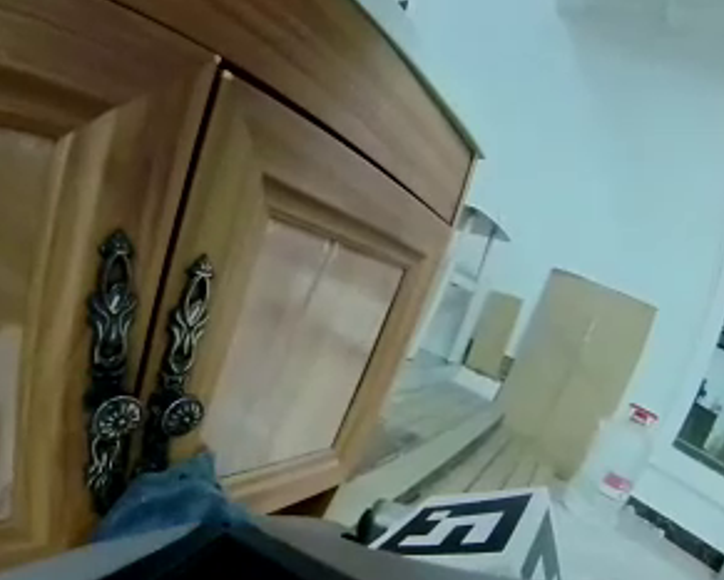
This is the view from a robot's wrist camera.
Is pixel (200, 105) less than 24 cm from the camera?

yes

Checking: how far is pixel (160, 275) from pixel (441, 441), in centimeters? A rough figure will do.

132 cm

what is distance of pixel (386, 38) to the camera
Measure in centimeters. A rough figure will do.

22 cm

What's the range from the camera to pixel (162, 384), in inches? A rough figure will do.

6 in

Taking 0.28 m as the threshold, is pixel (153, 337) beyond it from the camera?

no

